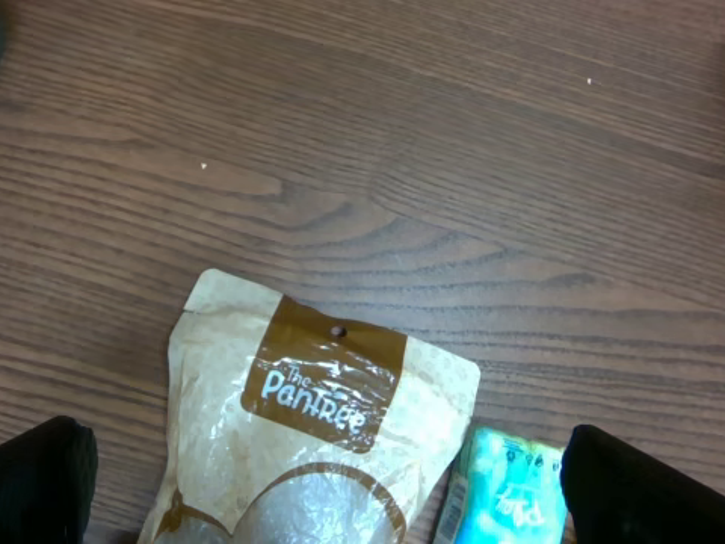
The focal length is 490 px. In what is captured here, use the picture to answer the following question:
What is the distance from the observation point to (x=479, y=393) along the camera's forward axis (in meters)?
0.27

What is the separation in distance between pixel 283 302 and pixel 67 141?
0.482 ft

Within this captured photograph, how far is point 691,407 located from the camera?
0.29 m

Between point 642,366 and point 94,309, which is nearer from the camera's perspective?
point 94,309

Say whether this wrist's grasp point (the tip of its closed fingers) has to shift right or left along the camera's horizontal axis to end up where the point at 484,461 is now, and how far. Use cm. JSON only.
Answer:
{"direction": "right", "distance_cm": 6.6}

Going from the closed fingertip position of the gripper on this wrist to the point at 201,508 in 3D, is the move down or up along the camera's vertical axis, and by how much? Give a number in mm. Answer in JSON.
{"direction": "down", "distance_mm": 66}

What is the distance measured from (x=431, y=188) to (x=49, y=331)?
21.8 cm

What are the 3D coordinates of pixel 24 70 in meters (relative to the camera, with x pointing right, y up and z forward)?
(-0.186, 0.111, 0.255)

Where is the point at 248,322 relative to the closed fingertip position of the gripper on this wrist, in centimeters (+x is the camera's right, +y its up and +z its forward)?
(-4.7, 1.0, 13.8)

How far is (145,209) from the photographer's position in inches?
10.01

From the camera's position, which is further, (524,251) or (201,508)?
(524,251)

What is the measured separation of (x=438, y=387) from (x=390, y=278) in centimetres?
6.3

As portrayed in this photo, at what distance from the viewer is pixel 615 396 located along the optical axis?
283 mm

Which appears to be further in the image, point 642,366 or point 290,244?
point 642,366

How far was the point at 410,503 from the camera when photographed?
23.7cm

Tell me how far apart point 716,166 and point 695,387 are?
13.7 centimetres

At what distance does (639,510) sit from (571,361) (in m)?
0.22

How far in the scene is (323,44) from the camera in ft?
0.94

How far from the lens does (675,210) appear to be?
0.31m

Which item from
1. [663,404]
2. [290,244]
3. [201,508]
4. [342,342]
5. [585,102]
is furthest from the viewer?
[585,102]

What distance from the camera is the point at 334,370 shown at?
0.763 ft

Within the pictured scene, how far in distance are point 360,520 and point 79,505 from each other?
0.16 metres

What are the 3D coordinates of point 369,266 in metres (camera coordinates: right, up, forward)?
(0.003, 0.003, 0.271)

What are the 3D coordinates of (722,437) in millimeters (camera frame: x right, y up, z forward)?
(203, -93, 290)

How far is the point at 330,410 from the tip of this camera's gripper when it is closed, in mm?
138

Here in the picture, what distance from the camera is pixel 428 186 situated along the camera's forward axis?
28.4 centimetres

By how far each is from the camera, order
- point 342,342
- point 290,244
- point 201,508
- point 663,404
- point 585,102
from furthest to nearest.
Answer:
point 585,102 → point 663,404 → point 290,244 → point 342,342 → point 201,508
